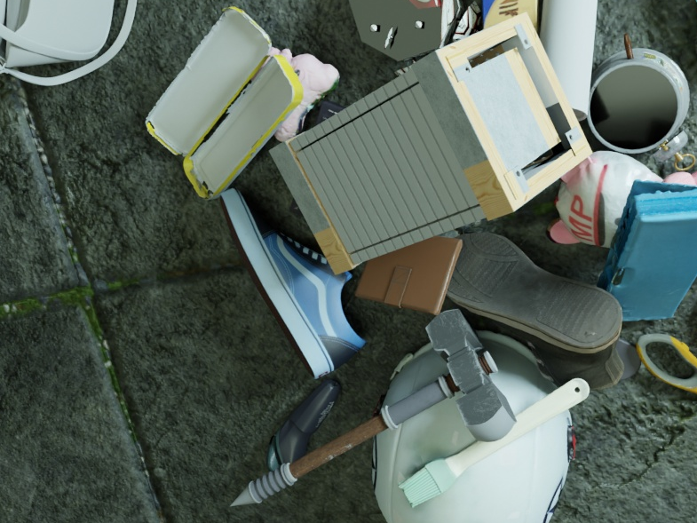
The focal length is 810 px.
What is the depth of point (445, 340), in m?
0.831
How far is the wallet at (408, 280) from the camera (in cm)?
89.8
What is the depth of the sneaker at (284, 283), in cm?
95.4
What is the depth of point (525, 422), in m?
0.818
